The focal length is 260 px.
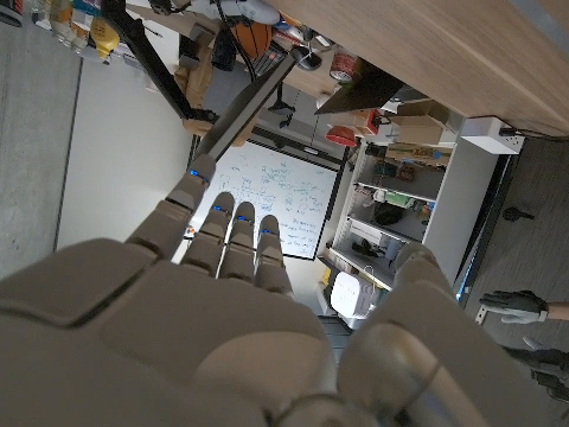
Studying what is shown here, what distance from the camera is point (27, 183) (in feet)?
4.574

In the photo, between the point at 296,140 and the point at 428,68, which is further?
the point at 296,140

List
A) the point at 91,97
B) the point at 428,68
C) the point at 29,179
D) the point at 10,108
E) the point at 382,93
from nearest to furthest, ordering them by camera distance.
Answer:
1. the point at 428,68
2. the point at 382,93
3. the point at 10,108
4. the point at 29,179
5. the point at 91,97

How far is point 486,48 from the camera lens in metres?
0.401

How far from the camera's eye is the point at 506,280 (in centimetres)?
158.1

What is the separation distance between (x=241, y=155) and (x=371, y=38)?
1.578 m

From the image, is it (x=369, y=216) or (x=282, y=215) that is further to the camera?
(x=369, y=216)

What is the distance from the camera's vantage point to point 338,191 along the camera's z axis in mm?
2435

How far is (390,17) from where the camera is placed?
39.8cm

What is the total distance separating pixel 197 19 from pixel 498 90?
912mm

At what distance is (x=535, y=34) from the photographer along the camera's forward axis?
0.349 metres

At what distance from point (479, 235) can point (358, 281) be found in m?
0.837

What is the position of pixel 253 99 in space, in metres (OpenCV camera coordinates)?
(-0.069, -0.234, 0.590)

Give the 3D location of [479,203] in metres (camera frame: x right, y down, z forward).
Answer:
(1.292, -0.060, 1.726)

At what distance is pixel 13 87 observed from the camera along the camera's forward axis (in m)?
1.153

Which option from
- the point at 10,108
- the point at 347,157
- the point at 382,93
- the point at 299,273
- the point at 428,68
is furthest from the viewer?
the point at 299,273

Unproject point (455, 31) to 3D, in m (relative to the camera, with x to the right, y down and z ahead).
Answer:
(0.250, -0.245, 0.386)

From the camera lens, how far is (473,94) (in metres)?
0.539

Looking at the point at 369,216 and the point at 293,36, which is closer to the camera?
the point at 293,36

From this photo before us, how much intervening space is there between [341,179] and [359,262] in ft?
2.373

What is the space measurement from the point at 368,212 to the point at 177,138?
5.636 ft

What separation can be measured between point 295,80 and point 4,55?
115.2cm

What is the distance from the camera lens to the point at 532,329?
1.450 metres
